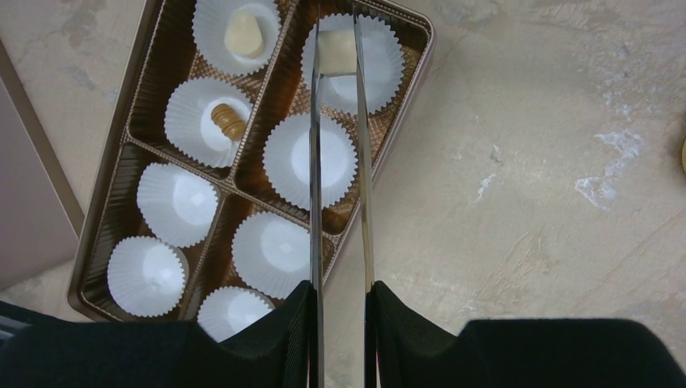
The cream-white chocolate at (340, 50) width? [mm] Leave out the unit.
18
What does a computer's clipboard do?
It temporarily holds copied or cut data so it can be pasted somewhere else.
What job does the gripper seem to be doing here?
Placing sweets into paper cups
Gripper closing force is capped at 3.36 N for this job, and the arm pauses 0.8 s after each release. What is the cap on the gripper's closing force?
The gripper's closing force is capped at 3.36 N.
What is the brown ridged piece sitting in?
It is sitting in a white fluted paper cup inside the brown tray.
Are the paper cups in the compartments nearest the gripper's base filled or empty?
They are empty.
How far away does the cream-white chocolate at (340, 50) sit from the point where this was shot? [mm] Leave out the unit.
168
